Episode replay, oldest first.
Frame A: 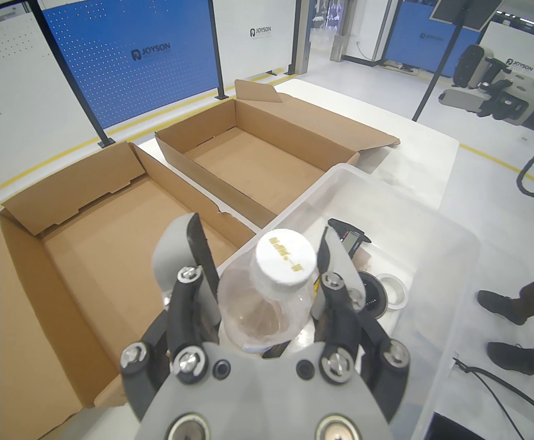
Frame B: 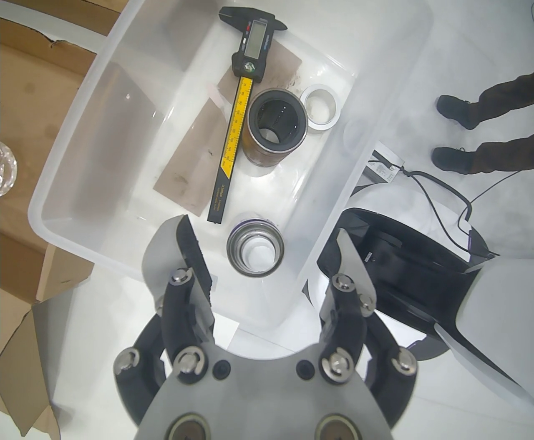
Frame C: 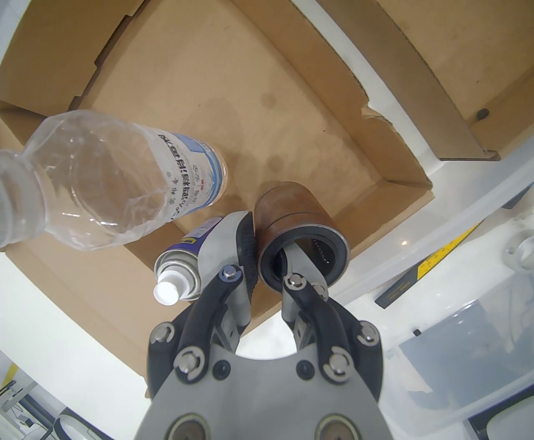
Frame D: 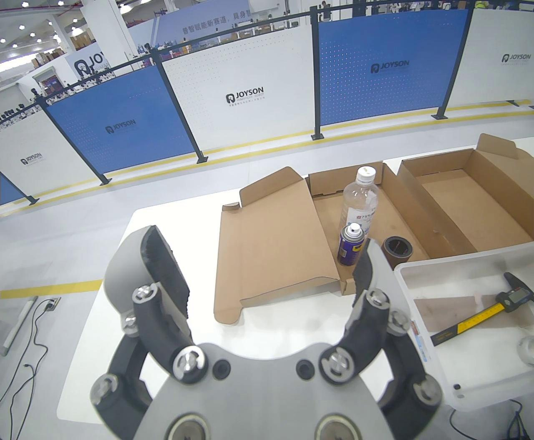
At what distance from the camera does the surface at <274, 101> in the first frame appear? 0.57 m
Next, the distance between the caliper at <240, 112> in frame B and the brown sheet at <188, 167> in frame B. 0.08 m
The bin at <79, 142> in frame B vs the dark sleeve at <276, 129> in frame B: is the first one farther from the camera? no
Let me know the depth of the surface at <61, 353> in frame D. 1.21 m
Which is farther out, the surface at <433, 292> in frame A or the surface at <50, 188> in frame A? the surface at <50, 188> in frame A
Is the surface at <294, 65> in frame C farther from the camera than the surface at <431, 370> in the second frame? no
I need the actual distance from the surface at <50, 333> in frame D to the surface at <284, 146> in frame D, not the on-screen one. 2.73 m
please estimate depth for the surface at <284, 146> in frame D 2.38 m
